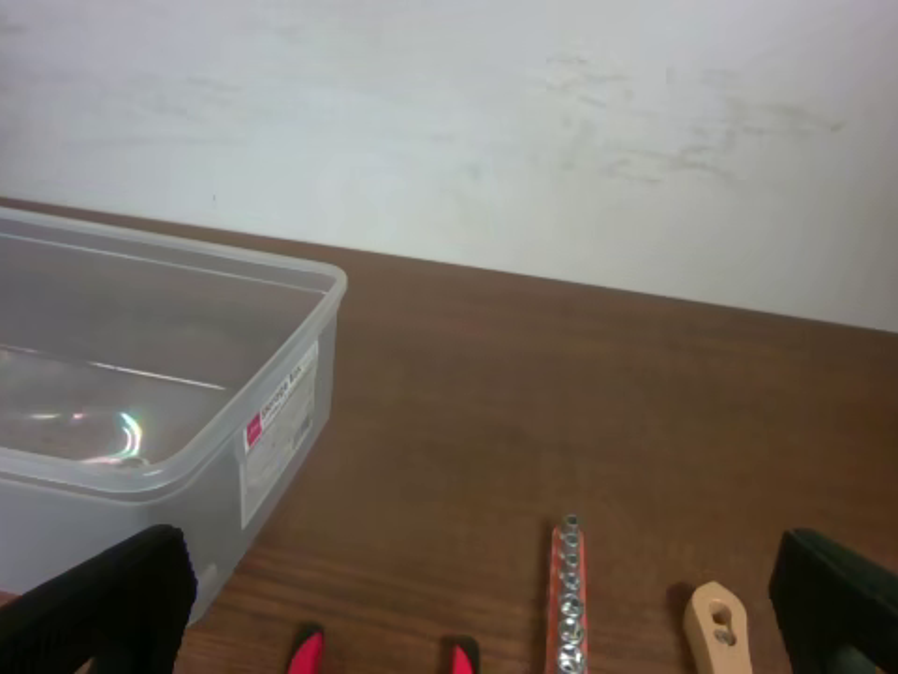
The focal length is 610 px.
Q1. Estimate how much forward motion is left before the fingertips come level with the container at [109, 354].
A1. 28.8 cm

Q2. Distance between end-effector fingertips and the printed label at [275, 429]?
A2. 20.7 cm

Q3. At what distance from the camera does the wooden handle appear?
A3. 28.2 cm

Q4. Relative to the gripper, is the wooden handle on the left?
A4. No

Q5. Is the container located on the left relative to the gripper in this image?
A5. Yes

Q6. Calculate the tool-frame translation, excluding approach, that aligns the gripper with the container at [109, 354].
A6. Left: 25.1 cm; down: 10.9 cm

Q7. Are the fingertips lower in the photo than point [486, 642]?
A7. No

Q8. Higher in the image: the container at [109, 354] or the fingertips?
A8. The container at [109, 354]

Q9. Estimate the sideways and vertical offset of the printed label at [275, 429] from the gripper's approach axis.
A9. Left: 9.5 cm; down: 8.4 cm

